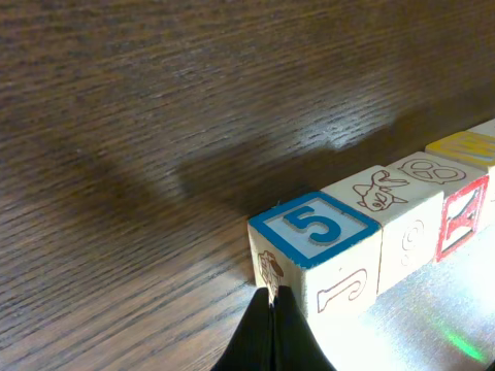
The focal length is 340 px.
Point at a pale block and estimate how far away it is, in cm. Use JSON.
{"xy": [315, 238], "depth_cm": 9.5}
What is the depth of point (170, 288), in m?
0.100
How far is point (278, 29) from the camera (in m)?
0.091
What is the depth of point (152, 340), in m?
0.103
